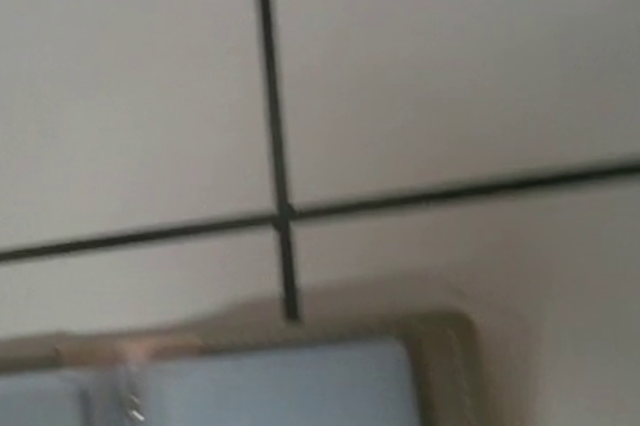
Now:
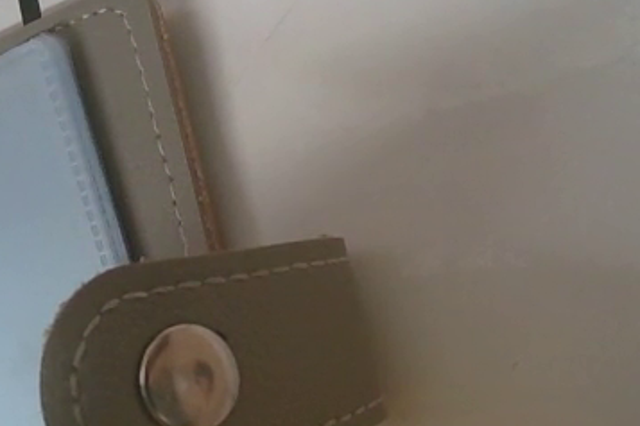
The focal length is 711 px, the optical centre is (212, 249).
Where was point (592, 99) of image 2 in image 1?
out of view
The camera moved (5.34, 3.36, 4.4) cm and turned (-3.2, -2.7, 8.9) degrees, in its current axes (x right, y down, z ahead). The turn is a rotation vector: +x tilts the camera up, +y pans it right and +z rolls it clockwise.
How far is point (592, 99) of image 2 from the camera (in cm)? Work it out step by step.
In image 1: out of view, so can't triangulate
Estimated depth ≈ 7.6 cm
